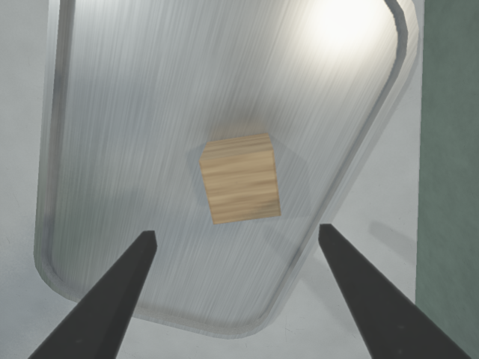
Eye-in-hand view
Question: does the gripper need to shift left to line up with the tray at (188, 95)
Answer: yes

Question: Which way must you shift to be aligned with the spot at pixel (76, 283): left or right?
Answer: left

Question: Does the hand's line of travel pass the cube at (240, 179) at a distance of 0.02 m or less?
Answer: yes

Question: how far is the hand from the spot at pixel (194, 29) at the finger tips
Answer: around 0.120 m

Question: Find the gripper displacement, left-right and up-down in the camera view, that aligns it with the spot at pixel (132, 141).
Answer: left 0.069 m, up 0.018 m

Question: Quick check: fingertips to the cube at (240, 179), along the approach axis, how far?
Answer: around 0.040 m

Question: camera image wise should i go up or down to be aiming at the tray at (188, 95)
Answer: up

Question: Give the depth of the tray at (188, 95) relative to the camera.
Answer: around 0.173 m

